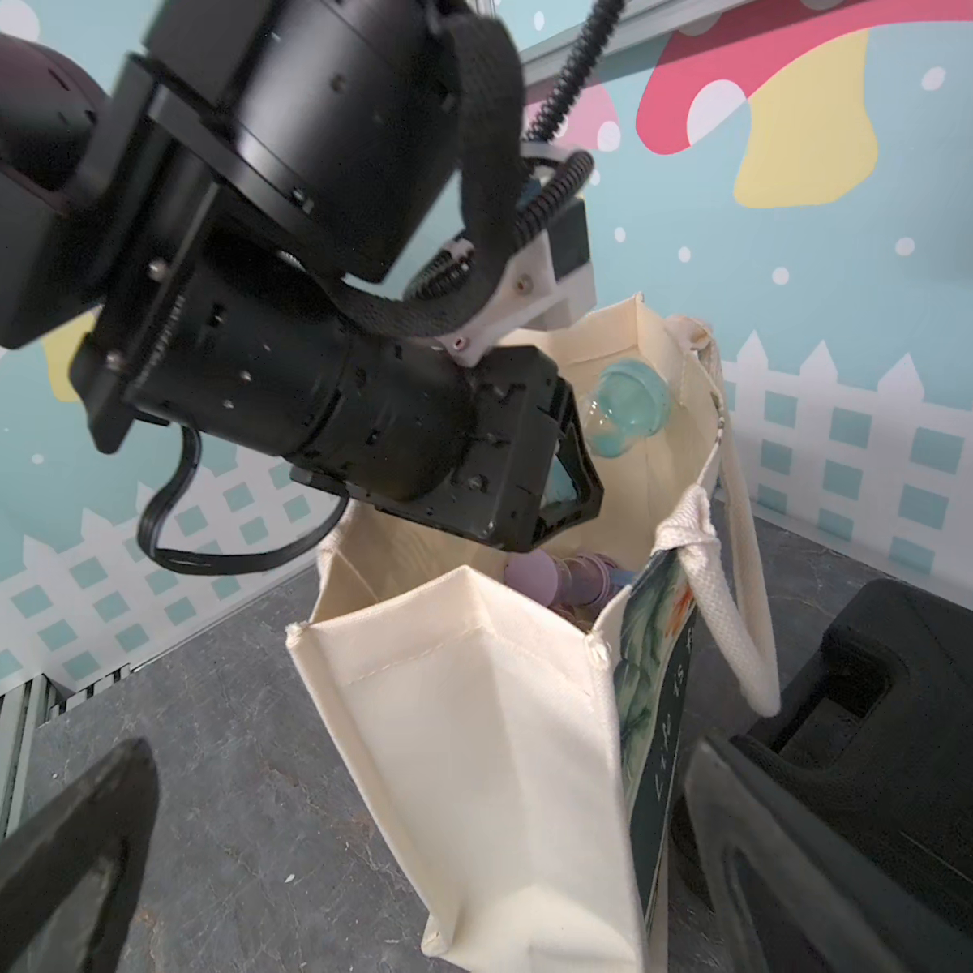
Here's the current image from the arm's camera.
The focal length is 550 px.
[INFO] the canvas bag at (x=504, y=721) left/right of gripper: right
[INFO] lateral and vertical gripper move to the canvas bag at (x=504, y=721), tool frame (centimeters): right 3, down 10
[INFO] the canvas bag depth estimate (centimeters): 23
